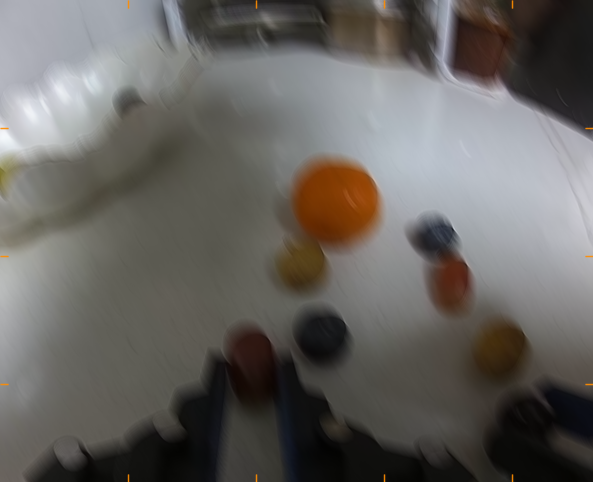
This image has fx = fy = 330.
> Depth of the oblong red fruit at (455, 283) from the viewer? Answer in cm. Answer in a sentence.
Its depth is about 14.1 cm.
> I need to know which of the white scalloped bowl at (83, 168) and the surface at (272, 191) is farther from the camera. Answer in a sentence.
I think the surface at (272, 191).
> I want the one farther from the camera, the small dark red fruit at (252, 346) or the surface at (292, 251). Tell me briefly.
Farther: the surface at (292, 251)
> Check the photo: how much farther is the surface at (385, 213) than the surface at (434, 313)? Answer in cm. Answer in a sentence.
The surface at (385, 213) is farther by 4.7 cm.
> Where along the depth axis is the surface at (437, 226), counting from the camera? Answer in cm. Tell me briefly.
Around 16.5 cm.
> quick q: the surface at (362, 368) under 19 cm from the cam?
yep
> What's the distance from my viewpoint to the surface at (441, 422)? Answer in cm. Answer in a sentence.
The surface at (441, 422) sits about 11.0 cm away.
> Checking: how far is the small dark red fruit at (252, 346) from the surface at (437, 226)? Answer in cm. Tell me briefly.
Approximately 11.4 cm.
